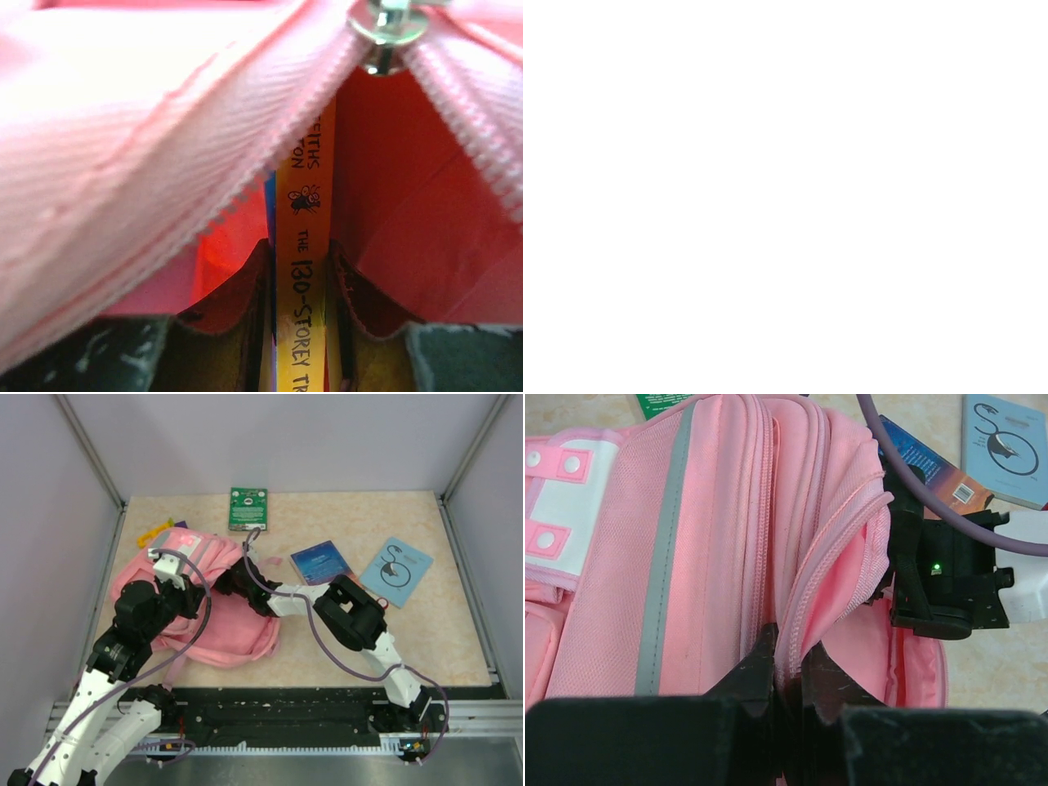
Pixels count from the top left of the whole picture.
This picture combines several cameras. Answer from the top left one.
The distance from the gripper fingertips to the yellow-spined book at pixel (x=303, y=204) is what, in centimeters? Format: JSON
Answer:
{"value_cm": 4.1}
